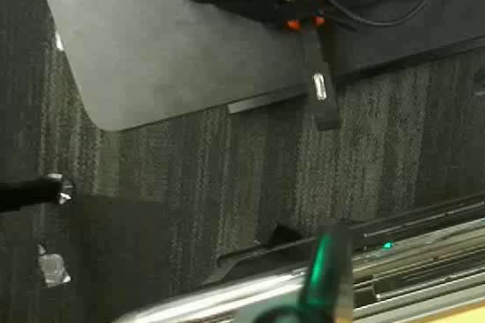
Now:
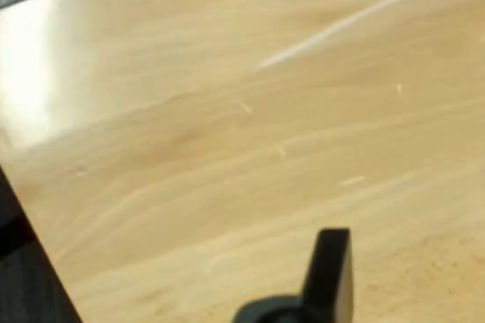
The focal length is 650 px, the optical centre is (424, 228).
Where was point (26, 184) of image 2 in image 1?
out of view
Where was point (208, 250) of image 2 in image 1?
out of view
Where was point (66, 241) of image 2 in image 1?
out of view
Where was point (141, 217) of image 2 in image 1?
out of view
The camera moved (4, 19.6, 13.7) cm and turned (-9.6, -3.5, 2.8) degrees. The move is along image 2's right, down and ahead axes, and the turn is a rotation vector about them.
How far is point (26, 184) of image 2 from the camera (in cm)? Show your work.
In image 1: out of view, so can't triangulate
Depth by eye ≈ 38.2 cm
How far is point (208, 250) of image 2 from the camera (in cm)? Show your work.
In image 1: out of view, so can't triangulate
Depth by eye ≈ 39.4 cm
